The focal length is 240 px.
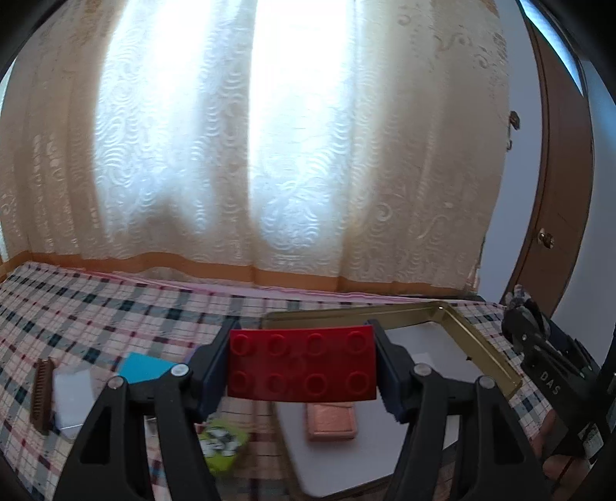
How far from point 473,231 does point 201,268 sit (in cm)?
50.8

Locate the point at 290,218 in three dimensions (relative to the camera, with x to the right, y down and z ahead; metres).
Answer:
(-0.015, -0.064, 0.330)

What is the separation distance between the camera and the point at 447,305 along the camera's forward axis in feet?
1.037

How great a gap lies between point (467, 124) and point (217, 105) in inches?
15.00

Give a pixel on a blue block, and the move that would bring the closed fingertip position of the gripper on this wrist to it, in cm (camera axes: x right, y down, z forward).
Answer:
(144, 368), offset (-14.6, 6.3, 3.8)

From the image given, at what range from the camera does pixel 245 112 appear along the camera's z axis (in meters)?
0.249

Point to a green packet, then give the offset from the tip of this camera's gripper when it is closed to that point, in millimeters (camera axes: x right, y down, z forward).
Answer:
(223, 443), offset (-56, 97, -2)

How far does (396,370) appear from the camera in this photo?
0.074 meters

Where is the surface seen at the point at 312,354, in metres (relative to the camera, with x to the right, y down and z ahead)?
(0.004, 0.036, 0.088)

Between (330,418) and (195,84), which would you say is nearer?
(330,418)

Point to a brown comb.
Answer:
(41,393)

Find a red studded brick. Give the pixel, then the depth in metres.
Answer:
[302,364], 0.087 metres

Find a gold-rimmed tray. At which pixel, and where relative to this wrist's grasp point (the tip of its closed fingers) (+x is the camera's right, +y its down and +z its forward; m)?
(477,339), offset (0.252, 0.073, 0.123)

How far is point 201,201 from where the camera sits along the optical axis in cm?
30.5

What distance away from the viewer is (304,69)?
227 mm

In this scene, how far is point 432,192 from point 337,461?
38.0cm

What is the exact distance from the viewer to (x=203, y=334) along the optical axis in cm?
26.9

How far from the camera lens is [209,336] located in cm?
26.8

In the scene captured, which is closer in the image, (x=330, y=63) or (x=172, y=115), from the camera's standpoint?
(x=330, y=63)

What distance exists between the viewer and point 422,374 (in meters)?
0.069

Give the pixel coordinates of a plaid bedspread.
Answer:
(96,312)

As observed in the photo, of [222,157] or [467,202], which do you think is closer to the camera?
[222,157]
